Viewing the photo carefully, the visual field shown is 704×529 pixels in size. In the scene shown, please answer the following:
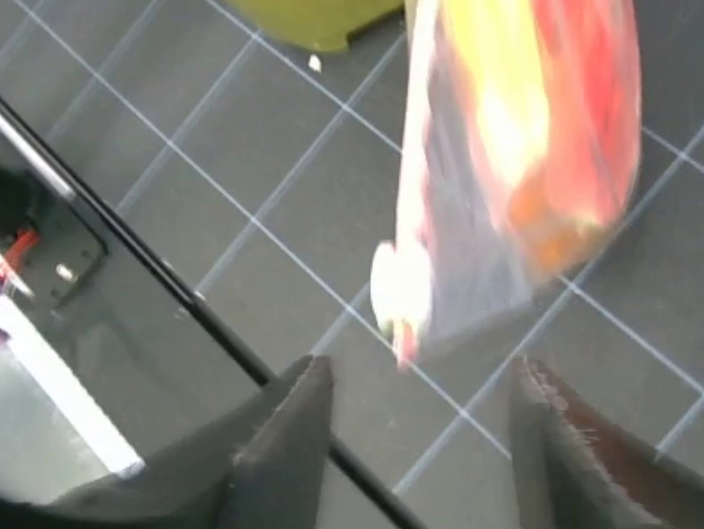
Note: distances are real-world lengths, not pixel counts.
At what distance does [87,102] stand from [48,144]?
0.165 ft

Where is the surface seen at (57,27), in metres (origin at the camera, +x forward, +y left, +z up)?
(0.642, 0.256, 0.207)

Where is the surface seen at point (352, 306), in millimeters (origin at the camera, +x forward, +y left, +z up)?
(489, -1, -29)

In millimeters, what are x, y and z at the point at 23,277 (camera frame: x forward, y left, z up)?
(591, 263, -11)

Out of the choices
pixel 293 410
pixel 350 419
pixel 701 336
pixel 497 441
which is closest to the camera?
pixel 293 410

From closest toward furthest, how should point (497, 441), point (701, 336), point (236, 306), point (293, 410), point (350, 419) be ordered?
point (293, 410), point (701, 336), point (497, 441), point (350, 419), point (236, 306)

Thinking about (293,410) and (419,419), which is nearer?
(293,410)

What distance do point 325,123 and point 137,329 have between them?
21.2 cm

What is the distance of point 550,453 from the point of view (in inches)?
4.28

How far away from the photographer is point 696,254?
1.336 feet

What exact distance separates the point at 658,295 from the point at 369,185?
0.21 m

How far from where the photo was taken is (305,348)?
497 millimetres

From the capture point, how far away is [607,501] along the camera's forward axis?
0.244ft

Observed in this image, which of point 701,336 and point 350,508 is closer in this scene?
point 701,336

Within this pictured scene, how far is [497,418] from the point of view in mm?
437

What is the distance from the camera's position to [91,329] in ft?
1.85

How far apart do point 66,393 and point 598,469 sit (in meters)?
0.55

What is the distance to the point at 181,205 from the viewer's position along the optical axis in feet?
1.83

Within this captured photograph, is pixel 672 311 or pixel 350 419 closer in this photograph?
pixel 672 311

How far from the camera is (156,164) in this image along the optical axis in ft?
1.89

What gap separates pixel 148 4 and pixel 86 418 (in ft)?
1.12

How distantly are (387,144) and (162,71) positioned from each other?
0.697 feet

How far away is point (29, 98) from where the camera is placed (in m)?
0.64
